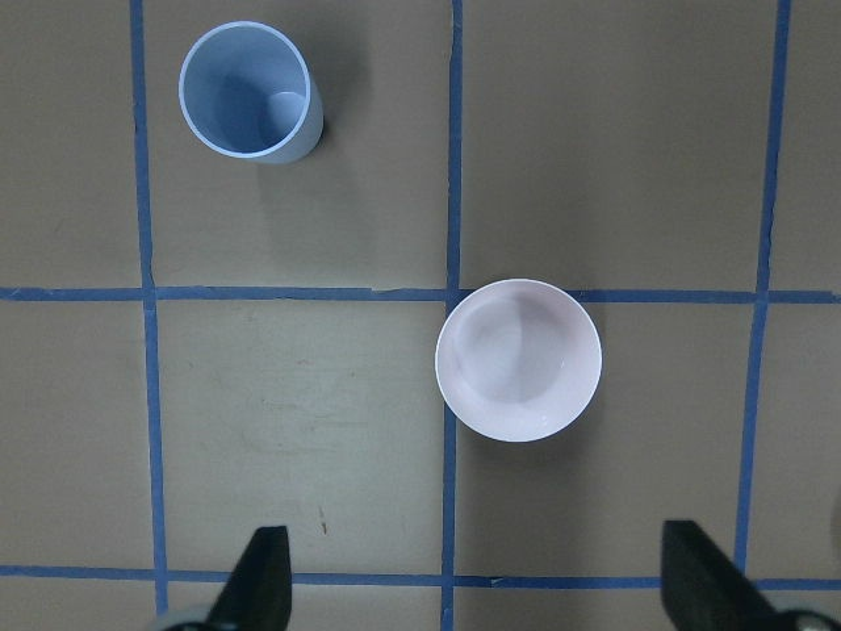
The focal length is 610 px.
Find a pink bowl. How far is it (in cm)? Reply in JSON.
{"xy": [518, 358], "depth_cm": 48.3}
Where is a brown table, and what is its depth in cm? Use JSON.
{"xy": [302, 435], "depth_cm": 49.5}
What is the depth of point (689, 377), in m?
0.48
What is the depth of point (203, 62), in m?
0.39
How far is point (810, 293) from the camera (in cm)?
47.5
